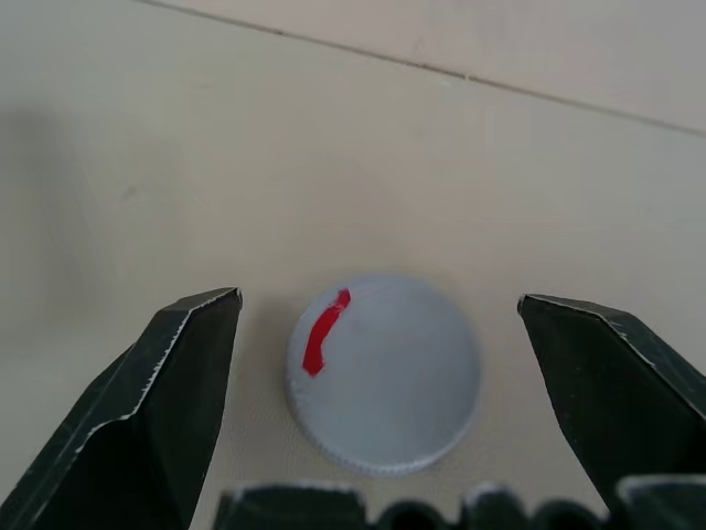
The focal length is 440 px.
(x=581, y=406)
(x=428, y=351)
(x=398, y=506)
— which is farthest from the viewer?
(x=428, y=351)

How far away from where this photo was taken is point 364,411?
94mm

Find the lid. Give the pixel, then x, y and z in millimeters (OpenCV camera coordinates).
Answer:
[383,371], at (8, 24, 99)

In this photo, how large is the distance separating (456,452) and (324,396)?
3.5cm

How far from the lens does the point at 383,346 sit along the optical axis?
0.333ft

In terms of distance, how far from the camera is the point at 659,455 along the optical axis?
0.062 meters

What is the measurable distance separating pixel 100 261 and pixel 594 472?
11.8 cm

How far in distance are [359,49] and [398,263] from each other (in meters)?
0.094

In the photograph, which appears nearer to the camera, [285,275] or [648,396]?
[648,396]

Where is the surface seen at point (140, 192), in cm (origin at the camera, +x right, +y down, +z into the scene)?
(-5.8, -2.1, 12.2)

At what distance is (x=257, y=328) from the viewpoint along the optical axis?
10.9cm

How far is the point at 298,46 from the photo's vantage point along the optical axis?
0.162 metres

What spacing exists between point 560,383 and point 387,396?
3.5cm

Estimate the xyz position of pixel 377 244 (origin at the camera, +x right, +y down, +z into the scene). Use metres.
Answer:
(0.009, -0.006, 0.126)

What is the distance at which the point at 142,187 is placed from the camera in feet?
0.405

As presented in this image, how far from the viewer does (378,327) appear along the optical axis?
0.340 ft

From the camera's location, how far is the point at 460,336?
10.6 centimetres

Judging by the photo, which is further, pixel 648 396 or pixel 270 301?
pixel 270 301
